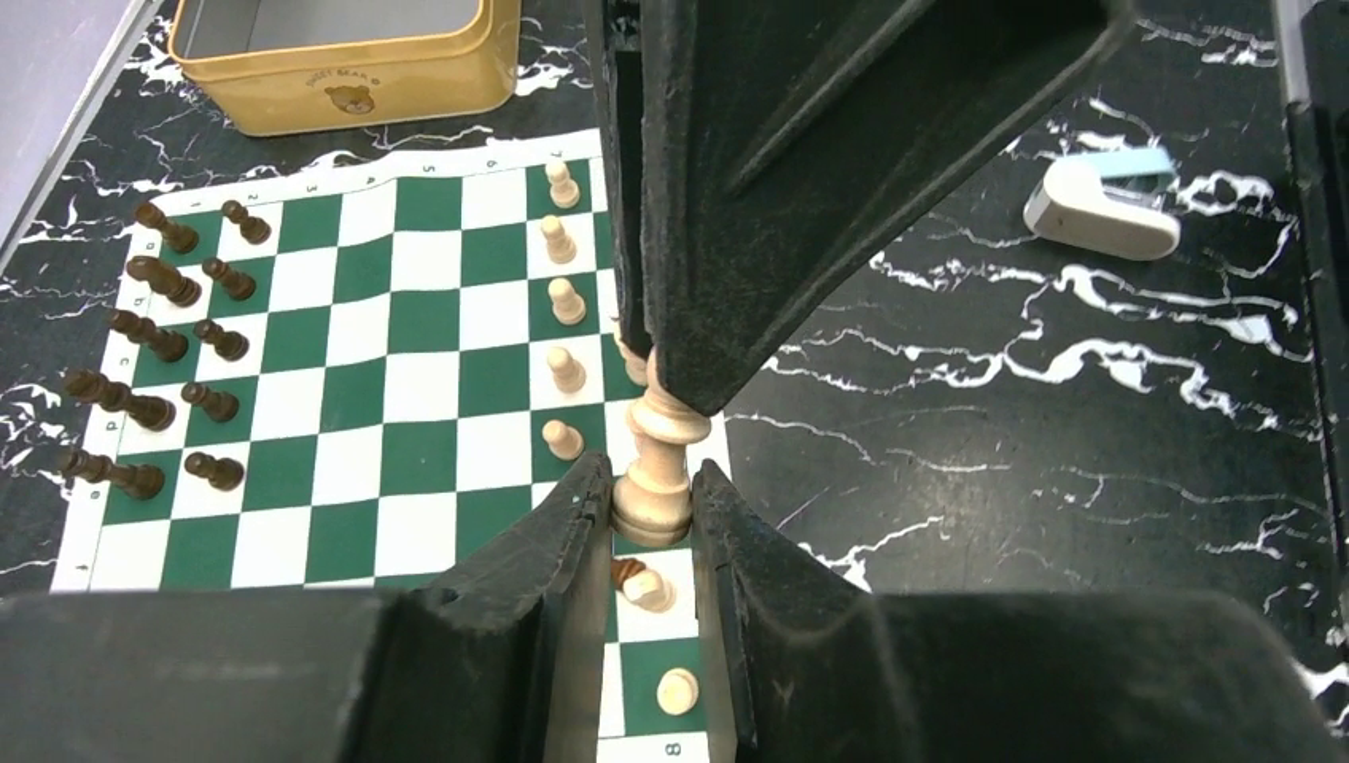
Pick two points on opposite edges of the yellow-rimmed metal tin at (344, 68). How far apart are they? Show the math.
Actual span ≈ 18.2 cm
Edge pixels: (182, 68), (516, 68)
Span in the image = 516 − 182 = 334 px
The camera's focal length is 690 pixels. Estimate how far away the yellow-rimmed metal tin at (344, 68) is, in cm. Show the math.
Depth = focal length × actual span ÷ span in the image = 690 × 18.2 ÷ 334 = 37.6 cm
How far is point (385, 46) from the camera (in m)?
0.365
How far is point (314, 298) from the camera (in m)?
0.376
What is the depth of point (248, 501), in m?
0.337
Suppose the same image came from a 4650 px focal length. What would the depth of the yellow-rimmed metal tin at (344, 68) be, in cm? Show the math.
Depth = focal length × actual span ÷ span in the image = 4650 × 18.2 ÷ 334 = 253.4 cm
